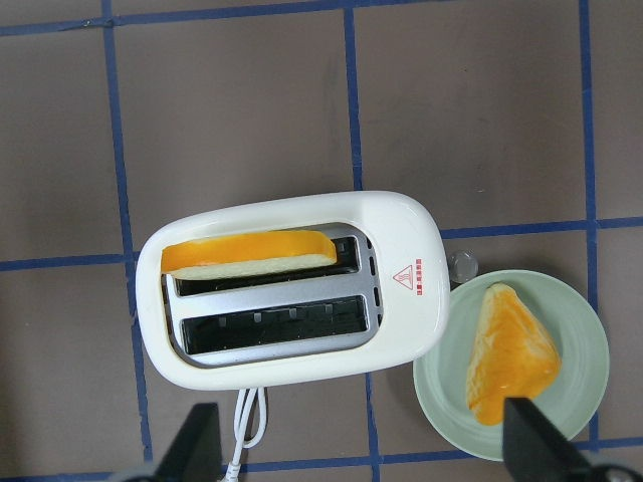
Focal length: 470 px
- fingertip plane to the white two-slot toaster: 162 millimeters
- fingertip plane to the small knob: 187 millimeters
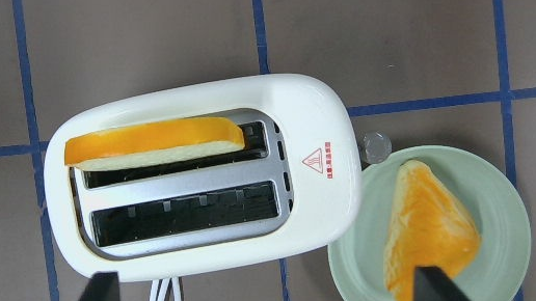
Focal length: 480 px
- fingertip plane to the small lever: 190 millimeters
